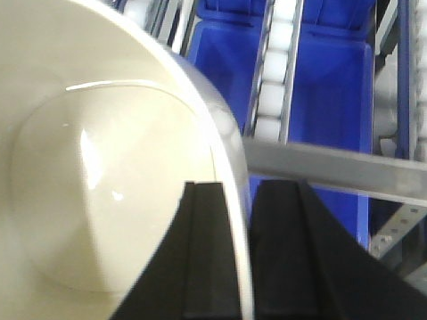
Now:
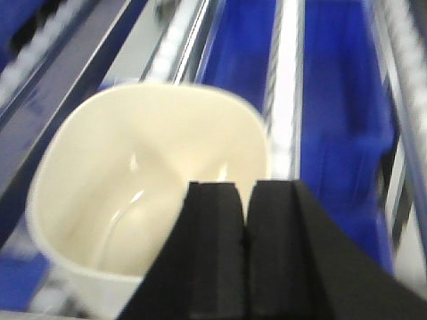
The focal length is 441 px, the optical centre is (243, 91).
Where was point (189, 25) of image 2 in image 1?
out of view
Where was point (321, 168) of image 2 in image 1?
[321, 1]
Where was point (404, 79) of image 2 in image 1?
out of view
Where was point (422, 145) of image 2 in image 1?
out of view
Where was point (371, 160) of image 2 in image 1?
out of view
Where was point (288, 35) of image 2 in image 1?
out of view
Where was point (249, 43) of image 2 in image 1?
out of view
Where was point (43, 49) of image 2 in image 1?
out of view
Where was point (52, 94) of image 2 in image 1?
out of view
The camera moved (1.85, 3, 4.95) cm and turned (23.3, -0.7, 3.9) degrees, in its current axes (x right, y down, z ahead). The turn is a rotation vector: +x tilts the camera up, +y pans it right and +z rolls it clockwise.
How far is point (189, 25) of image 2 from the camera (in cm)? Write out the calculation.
Match in image 1: out of view, so can't triangulate
Depth by eye ≈ 57.1 cm
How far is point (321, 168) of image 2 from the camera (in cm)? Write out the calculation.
Match in image 1: (321, 1)
Lens distortion: small
With the camera's turn undone = (321, 1) rotated by (-23.3, 0.7, -3.9) degrees = (326, 177)
Disparity in y = 177 - 168 = 9 px, too small to triangulate
Depth by eye ≈ 83.1 cm
